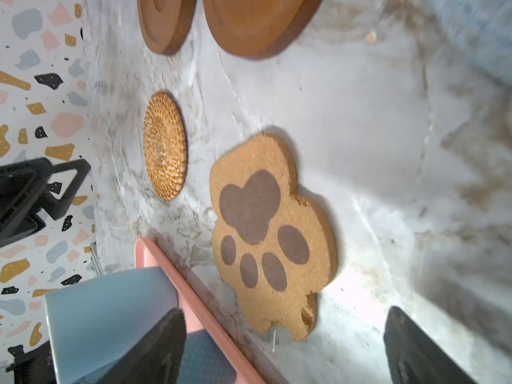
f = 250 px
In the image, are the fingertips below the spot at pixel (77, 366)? No.
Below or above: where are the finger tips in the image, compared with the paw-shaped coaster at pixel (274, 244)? The finger tips appear below the paw-shaped coaster at pixel (274, 244) in the image.
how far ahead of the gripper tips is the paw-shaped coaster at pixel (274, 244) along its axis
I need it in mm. About 57 millimetres, forward only.
